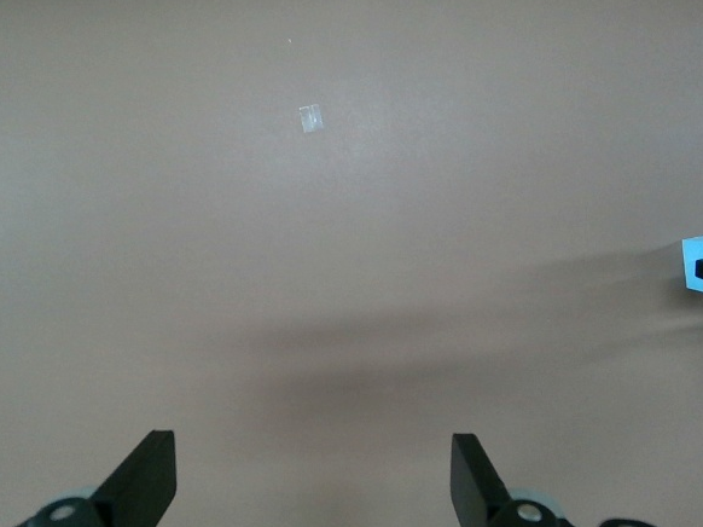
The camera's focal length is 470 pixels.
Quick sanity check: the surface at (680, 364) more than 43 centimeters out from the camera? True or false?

true

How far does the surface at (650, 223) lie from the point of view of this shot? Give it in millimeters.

564 millimeters

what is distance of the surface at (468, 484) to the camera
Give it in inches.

5.2 inches

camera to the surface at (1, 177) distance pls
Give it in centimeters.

57.3 centimeters

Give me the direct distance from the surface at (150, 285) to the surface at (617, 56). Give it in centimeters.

62.3 centimeters

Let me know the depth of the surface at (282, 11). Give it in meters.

0.539 meters

